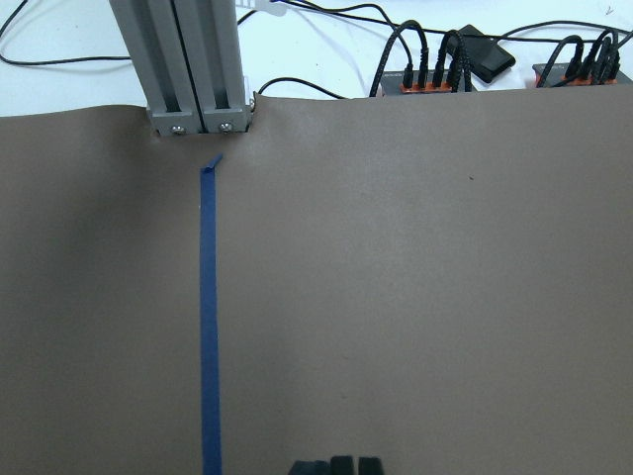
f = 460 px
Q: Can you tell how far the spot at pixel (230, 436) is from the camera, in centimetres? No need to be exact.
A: 24
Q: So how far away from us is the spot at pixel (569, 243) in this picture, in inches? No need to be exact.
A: 12
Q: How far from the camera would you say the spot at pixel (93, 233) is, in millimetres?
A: 290
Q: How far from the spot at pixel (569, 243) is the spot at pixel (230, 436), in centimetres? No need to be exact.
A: 25
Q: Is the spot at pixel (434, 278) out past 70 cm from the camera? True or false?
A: False.
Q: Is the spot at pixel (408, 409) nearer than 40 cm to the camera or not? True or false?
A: True.
